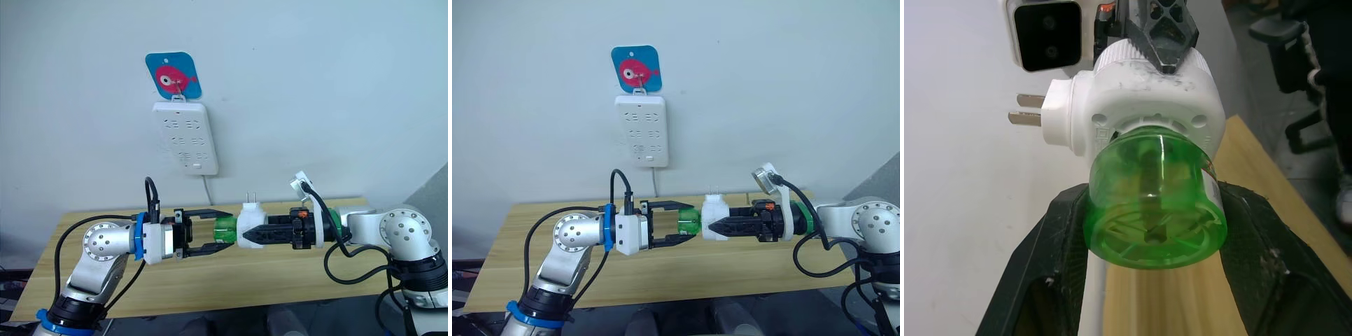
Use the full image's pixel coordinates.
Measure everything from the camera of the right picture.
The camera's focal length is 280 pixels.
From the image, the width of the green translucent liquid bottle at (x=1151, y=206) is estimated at 34 millimeters.
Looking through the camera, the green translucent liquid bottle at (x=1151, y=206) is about 73 millimeters away.
